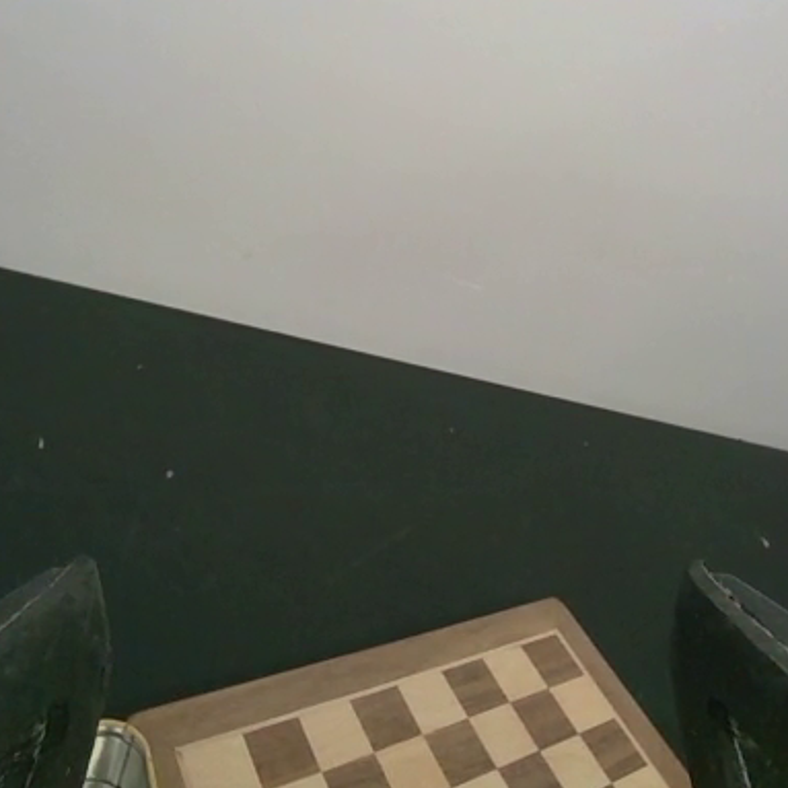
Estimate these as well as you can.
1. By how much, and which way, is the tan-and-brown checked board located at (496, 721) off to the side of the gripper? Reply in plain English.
0.056 m right.
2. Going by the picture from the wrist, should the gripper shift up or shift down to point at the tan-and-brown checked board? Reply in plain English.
Down, in its own frame.
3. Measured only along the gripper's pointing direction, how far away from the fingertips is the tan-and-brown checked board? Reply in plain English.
About 0.238 m along the axis.
